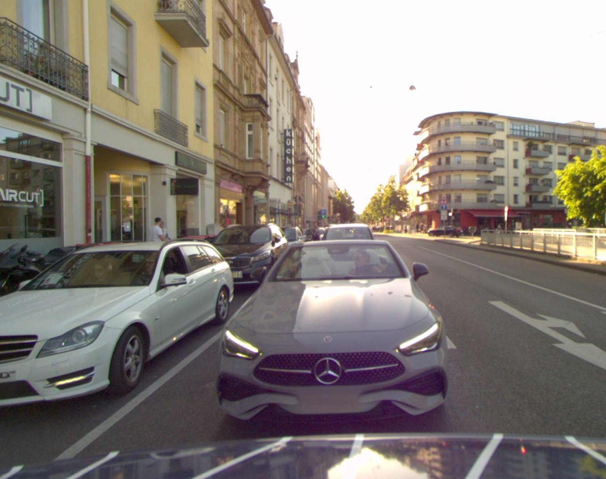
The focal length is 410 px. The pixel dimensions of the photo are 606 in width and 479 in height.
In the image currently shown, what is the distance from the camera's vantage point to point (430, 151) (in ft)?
198

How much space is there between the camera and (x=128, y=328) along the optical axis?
4.39 metres

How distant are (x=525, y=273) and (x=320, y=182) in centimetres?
6454

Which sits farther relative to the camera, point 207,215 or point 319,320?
point 207,215

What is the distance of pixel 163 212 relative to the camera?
15.2 m

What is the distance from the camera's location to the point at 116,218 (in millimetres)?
16710

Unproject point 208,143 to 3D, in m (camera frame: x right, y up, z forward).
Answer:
(-4.05, 4.30, 19.09)

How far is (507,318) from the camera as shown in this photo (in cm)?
665

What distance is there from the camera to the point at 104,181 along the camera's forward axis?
567 inches

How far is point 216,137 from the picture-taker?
20.0 m

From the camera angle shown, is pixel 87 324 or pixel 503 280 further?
pixel 503 280

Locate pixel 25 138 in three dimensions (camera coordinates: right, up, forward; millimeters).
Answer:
(-5680, 2124, 9452)

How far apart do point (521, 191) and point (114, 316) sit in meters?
67.8

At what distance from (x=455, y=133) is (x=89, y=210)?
56.8 m

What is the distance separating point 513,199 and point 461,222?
1032cm

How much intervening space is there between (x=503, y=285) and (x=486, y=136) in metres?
55.6

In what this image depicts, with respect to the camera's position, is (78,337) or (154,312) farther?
(154,312)

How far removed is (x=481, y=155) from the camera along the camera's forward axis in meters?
58.4

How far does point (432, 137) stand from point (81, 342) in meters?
64.3

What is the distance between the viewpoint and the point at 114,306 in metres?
4.64

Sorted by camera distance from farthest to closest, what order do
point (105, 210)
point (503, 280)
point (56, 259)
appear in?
1. point (105, 210)
2. point (503, 280)
3. point (56, 259)

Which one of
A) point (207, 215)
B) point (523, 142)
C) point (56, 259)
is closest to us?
point (56, 259)

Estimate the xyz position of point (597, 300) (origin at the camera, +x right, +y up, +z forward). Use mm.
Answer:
(6338, -1321, 7988)
